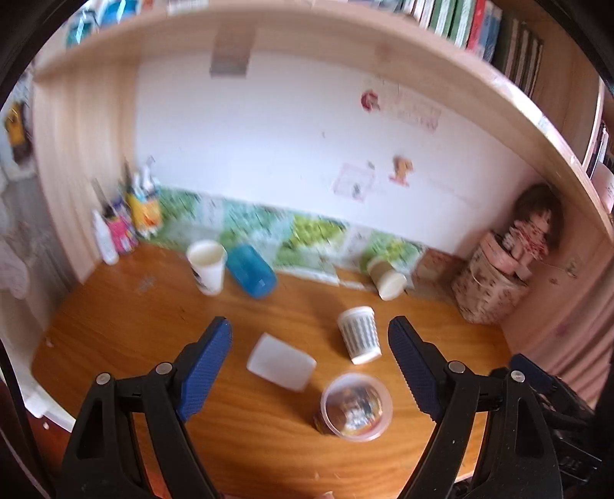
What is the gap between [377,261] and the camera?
0.55 metres

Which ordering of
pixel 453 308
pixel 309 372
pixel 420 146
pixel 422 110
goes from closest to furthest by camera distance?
1. pixel 309 372
2. pixel 422 110
3. pixel 420 146
4. pixel 453 308

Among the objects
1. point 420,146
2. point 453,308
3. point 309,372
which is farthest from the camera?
point 453,308

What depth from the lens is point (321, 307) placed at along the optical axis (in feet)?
1.56

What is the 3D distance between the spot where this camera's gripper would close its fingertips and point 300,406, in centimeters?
26.6

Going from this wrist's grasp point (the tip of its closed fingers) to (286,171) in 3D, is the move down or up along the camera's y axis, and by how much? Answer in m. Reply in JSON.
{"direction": "up", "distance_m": 0.218}

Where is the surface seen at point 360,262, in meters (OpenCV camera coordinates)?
(0.140, 0.015, 0.609)

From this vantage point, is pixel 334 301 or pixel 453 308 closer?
pixel 334 301

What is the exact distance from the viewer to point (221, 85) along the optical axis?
1.197 ft

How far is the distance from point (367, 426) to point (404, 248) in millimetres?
454

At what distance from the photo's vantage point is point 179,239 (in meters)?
0.53

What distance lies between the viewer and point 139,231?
1.570 ft

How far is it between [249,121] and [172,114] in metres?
0.20

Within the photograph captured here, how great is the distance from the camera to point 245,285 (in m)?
0.44

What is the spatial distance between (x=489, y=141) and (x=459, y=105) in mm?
114

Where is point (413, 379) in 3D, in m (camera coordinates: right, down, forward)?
(0.043, 0.049, 0.079)

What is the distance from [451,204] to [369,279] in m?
0.28

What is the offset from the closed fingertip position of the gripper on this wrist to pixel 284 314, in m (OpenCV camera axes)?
(-0.044, 0.076, 0.312)

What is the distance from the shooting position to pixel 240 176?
497mm

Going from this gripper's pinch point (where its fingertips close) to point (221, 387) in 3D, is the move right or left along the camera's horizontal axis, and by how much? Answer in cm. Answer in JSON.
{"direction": "left", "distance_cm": 13.1}

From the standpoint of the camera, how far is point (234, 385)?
31.4 centimetres

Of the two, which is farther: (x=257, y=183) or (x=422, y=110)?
(x=257, y=183)

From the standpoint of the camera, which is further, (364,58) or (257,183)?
(257,183)

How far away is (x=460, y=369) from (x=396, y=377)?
377mm

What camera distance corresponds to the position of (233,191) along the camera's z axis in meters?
0.52

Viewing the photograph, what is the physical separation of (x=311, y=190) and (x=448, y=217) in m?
0.35

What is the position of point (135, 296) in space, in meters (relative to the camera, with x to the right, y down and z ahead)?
(-0.344, 0.079, 0.377)
